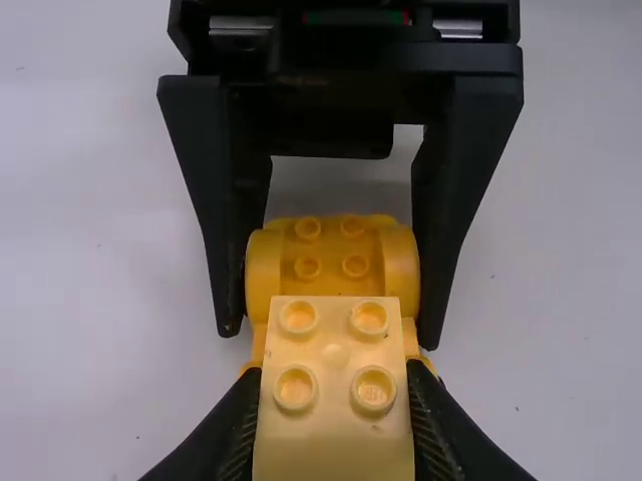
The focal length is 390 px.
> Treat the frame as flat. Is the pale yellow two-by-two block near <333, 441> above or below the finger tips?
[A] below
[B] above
[A]
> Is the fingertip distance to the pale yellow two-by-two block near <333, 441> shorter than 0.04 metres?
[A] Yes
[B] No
[A]
